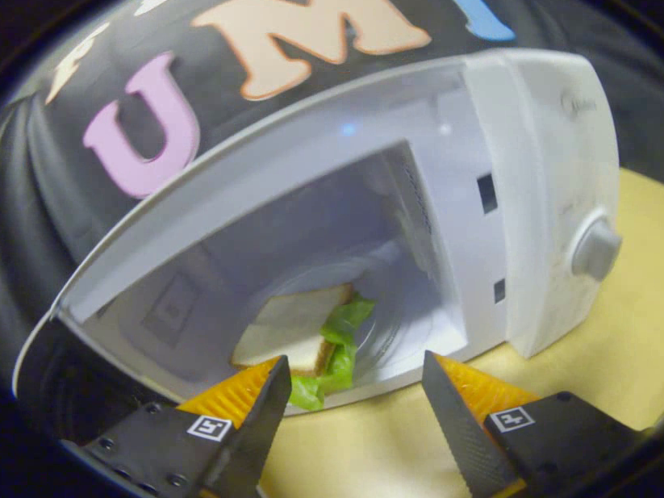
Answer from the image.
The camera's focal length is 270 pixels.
What's the range from the camera to the microwave at (x=528, y=197)? Answer in a sentence.
Looking through the camera, the microwave at (x=528, y=197) is about 0.091 meters away.
If you stretched a string from pixel (x=468, y=408) straight to the microwave at (x=528, y=197), how long would it be? Answer in a sentence.
Taking depth into account, pixel (x=468, y=408) and the microwave at (x=528, y=197) are 0.108 meters apart.
Which is farther out, pixel (x=369, y=366) or pixel (x=266, y=154)? Answer in a sentence.
Looking at pixel (x=369, y=366) and pixel (x=266, y=154), the one further back is pixel (x=369, y=366).
Find the depth of pixel (x=261, y=439). Answer in a sentence.
The distance from the camera to pixel (x=261, y=439) is 0.077 meters.
Where along the depth axis is pixel (x=508, y=369), counting from the camera? Answer in a sentence.
Pixel (x=508, y=369) has a depth from the camera of 0.169 meters.
What's the depth to pixel (x=468, y=408)? Answer in a sentence.
The camera is separated from pixel (x=468, y=408) by 0.074 meters.
